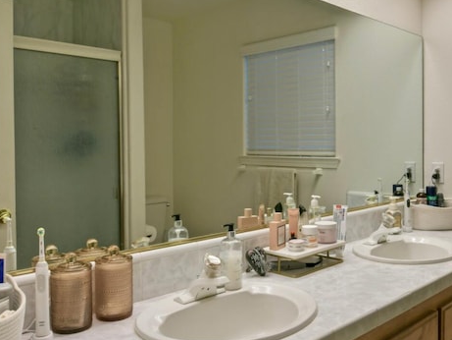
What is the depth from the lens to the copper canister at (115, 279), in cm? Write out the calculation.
Edges: (113, 246), (113, 321)
True span across the view ~ 18.8 cm
Span in pixels = 321 - 246 = 75 px
Focal length ~ 490 px
Distance from the camera = focal length * true span / span in pixels = 490 * 18.8 / 75 = 122.8 cm
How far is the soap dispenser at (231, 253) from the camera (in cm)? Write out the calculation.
Edges: (230, 223), (232, 290)
True span across the view ~ 20.0 cm
Span in pixels = sqrt((232 - 230)**2 + (290 - 223)**2) = 67 px
Distance from the camera = focal length * true span / span in pixels = 490 * 20.0 / 67 = 146.3 cm
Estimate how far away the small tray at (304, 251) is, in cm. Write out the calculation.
Edges: (264, 251), (345, 249)
True span across the view ~ 28.2 cm
Span in pixels = sqrt((345 - 264)**2 + (251 - 249)**2) = 81 px
Distance from the camera = focal length * true span / span in pixels = 490 * 28.2 / 81 = 170.6 cm
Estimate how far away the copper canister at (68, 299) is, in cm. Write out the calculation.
Edges: (69, 254), (71, 334)
True span across the view ~ 18.9 cm
Span in pixels = sqrt((71 - 69)**2 + (334 - 254)**2) = 80 px
Distance from the camera = focal length * true span / span in pixels = 490 * 18.9 / 80 = 115.8 cm
